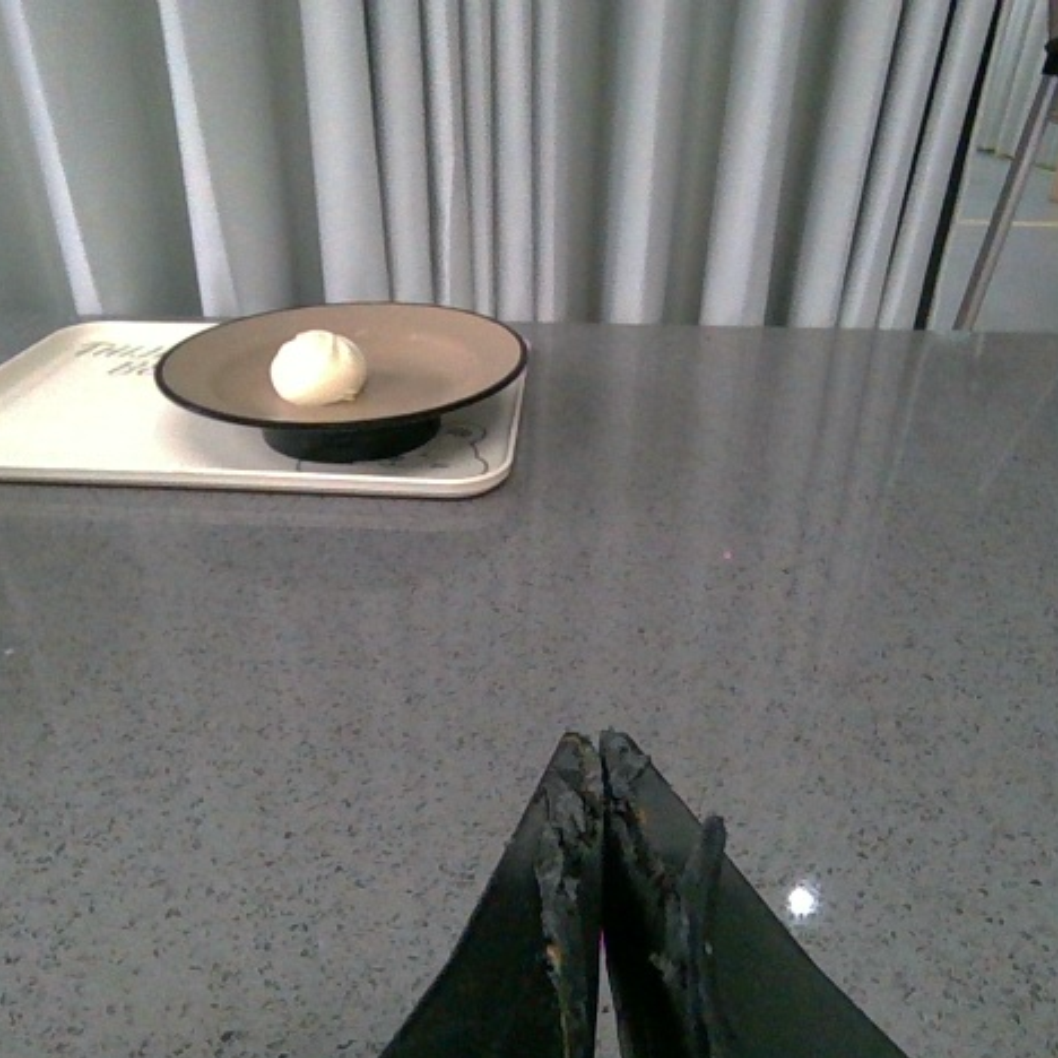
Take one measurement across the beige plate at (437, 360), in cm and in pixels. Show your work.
Real size ≈ 21.9 cm
Edges: (157, 366), (523, 366)
Size in pixels = 523 − 157 = 366 px
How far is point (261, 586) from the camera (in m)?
0.426
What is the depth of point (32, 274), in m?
0.826
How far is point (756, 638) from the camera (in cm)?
39.0
